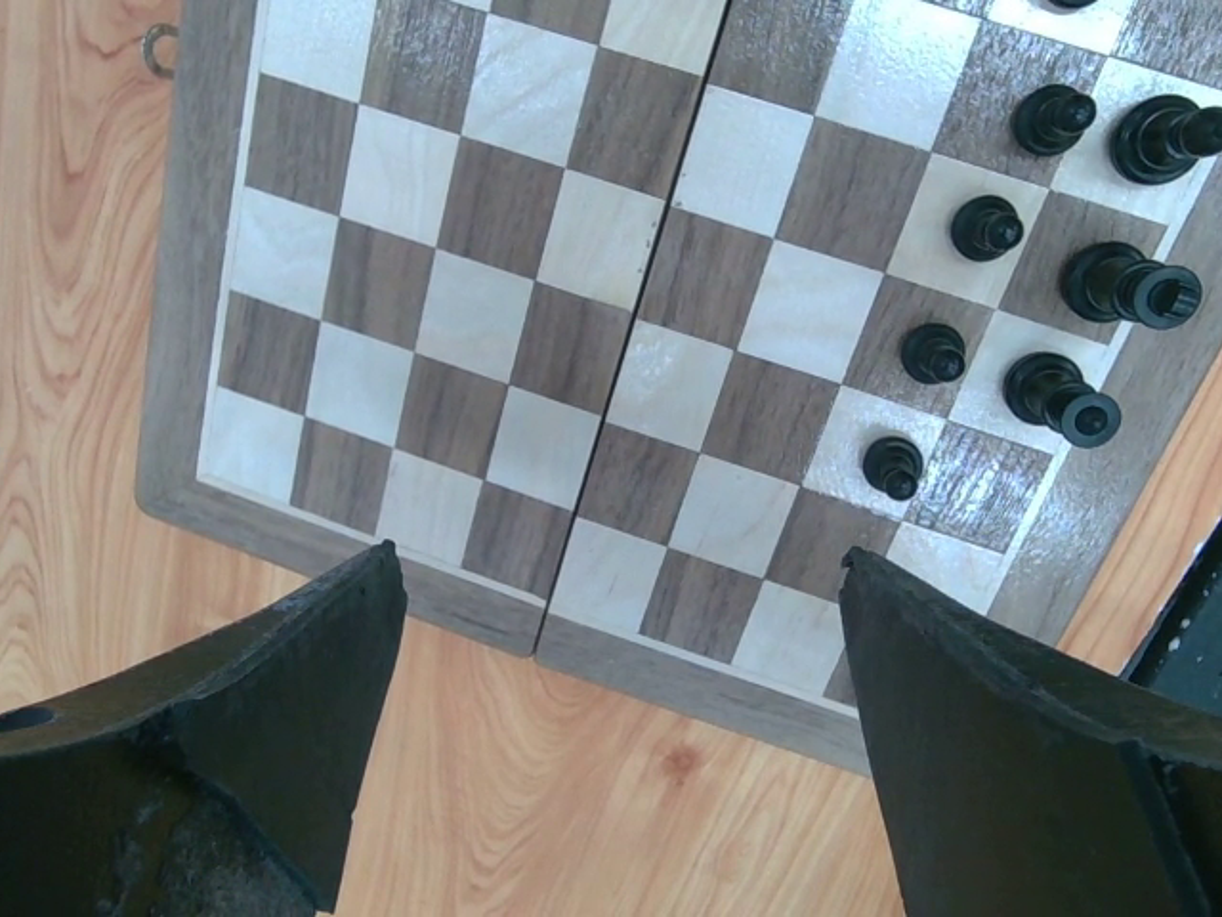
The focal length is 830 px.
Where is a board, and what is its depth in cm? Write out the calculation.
Location: (589, 258)
Endpoints: (180, 383), (1198, 383)
Apparent size = 1198 - 180 = 1018 px
Physical size ≈ 28.9 cm
Distance from the camera = focal length * physical size / apparent size = 830 * 28.9 / 1018 = 23.6 cm
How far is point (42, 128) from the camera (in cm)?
26.5
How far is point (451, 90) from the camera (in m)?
0.216
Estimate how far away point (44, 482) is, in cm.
30.6
